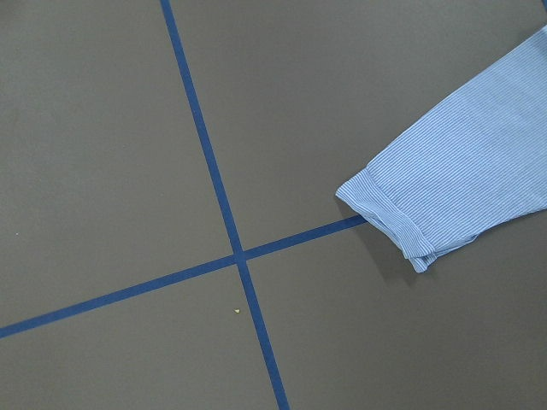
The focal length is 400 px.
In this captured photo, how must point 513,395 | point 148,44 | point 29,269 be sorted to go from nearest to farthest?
point 513,395 < point 29,269 < point 148,44

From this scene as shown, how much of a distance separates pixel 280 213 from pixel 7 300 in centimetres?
29.3

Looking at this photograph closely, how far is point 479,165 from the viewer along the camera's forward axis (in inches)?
15.84

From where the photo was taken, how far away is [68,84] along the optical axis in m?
0.436

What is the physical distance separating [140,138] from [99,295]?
0.547 ft

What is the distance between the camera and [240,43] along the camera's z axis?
0.436 m

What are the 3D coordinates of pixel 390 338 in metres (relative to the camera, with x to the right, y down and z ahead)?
(0.112, 0.127, 0.385)

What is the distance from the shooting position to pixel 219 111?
1.395ft

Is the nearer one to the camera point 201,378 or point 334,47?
point 201,378

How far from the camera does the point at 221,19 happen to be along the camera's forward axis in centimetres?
44.1

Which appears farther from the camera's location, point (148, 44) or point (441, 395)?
point (148, 44)

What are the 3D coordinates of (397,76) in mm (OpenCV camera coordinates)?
(131, -140, 424)

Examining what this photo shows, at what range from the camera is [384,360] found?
0.382 meters

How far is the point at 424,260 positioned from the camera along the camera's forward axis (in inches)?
15.22

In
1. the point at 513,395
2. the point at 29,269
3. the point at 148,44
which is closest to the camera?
the point at 513,395

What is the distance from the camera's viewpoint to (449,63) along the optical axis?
0.424 m

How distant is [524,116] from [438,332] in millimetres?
239

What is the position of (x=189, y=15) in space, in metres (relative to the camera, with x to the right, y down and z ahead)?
(-0.094, -0.214, 0.443)

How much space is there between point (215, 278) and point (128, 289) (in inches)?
3.50

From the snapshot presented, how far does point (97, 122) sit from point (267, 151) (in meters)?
0.187

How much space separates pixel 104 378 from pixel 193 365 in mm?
89

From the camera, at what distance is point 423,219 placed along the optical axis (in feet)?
1.290
